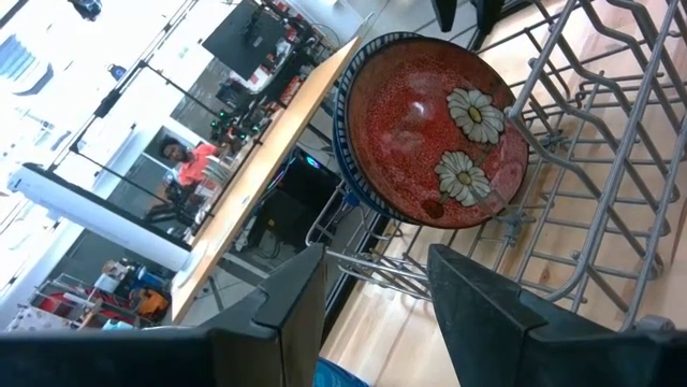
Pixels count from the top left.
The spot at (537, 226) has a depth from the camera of 1.0 feet.
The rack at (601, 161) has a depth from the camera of 1.1 feet.
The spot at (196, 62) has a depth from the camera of 9.9 feet.
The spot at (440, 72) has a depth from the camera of 1.3 feet.
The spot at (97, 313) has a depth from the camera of 14.9 feet.
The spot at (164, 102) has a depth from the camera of 9.6 feet.
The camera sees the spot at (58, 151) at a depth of 8.8 feet.
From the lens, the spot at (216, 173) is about 8.5 feet away.
